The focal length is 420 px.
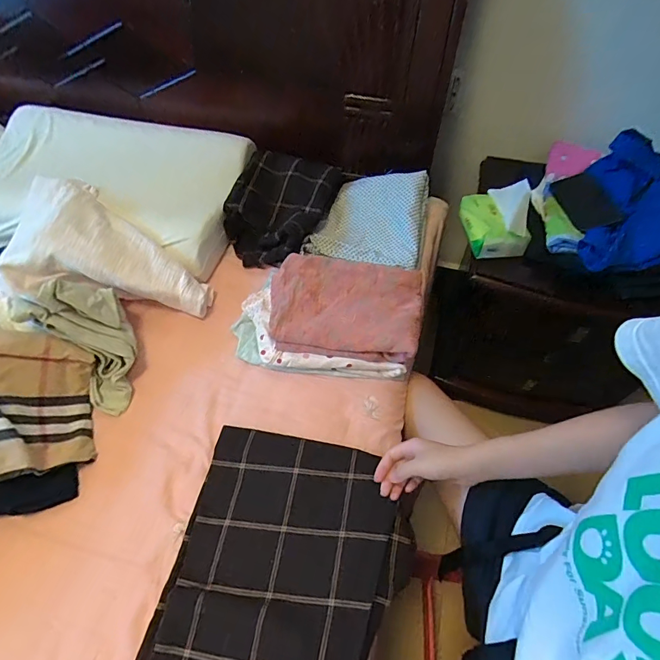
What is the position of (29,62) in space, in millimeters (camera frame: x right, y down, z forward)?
(-715, -636, 991)

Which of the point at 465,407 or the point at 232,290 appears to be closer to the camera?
the point at 232,290

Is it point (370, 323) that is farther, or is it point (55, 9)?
point (55, 9)

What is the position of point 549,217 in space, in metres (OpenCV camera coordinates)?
(0.434, -0.222, 0.823)

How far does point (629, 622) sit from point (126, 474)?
602 millimetres

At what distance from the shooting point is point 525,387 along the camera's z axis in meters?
1.074

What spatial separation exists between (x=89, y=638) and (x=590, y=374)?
1065 mm

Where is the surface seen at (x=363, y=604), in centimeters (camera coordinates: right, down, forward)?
(4.0, 32.7, 49.7)

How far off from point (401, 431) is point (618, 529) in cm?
42.5

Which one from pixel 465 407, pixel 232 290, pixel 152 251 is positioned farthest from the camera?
pixel 465 407

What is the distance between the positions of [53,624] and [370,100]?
967mm

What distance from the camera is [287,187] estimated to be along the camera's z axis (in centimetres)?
89.2

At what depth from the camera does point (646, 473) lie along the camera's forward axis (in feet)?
0.873

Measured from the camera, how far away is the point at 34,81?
103.1 centimetres

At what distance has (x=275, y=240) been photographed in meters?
0.787

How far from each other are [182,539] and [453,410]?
0.463 meters

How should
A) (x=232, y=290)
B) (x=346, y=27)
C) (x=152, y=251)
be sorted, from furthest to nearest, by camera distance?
(x=232, y=290) > (x=152, y=251) > (x=346, y=27)

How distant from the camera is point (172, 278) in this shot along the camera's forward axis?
0.751 meters

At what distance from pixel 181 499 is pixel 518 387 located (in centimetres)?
85.8

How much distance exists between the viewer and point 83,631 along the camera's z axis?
1.671ft

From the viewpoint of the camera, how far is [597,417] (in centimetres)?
44.5

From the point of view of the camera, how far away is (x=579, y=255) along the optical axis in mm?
764
